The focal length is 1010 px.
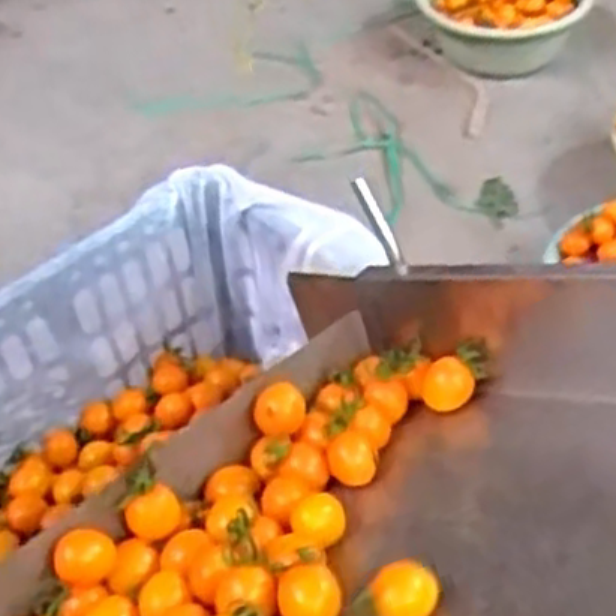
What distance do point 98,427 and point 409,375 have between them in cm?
41.1

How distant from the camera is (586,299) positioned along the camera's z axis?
0.556 meters

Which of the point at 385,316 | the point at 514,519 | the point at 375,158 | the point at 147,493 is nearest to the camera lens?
the point at 514,519

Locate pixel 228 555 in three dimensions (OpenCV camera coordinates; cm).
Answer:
(-4.1, 12.7, 52.2)

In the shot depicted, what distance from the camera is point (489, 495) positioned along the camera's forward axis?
0.534 meters

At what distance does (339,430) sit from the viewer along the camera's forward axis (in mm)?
597

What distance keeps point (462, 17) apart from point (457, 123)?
21.3 centimetres

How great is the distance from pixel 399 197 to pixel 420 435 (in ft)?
2.767

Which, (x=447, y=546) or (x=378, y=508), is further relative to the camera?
(x=378, y=508)

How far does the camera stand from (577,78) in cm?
151.6

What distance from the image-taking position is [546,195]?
129.8 centimetres

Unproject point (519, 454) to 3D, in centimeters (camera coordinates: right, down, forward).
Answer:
(11.7, 8.1, 55.5)

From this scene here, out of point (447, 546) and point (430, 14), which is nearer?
point (447, 546)

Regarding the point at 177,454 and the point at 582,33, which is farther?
the point at 582,33

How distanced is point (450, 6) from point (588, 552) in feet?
3.941

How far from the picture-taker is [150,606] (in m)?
0.524

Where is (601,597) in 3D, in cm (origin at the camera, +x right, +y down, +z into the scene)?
(13.0, 12.8, 44.0)

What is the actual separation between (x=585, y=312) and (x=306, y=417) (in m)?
0.175

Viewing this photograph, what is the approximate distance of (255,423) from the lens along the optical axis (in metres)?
0.609

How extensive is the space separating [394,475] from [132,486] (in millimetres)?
150

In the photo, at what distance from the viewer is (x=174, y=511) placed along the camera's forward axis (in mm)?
569

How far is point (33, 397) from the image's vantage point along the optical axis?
0.885 metres

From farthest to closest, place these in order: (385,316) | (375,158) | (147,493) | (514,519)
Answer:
(375,158) > (385,316) > (147,493) > (514,519)
